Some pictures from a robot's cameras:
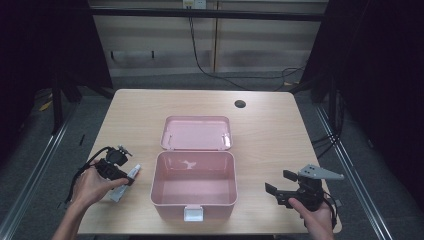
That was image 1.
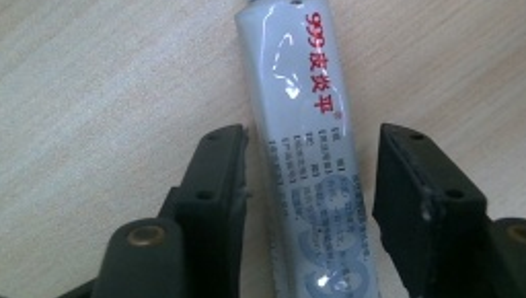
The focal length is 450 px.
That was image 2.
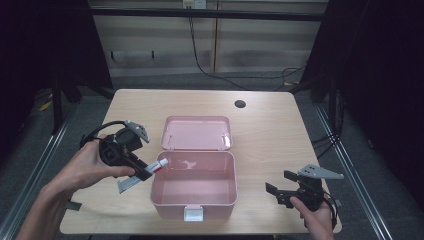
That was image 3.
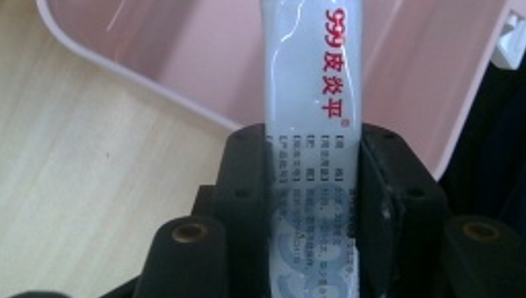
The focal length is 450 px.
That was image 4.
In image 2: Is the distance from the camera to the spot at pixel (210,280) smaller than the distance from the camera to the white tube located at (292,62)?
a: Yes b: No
a
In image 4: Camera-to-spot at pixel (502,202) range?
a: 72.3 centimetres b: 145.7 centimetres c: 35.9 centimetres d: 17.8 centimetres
c
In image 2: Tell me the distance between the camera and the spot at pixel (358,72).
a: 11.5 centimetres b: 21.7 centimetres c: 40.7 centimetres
a
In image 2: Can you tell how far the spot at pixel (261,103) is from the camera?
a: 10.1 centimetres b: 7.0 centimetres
a
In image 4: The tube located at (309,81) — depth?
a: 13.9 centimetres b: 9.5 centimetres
b
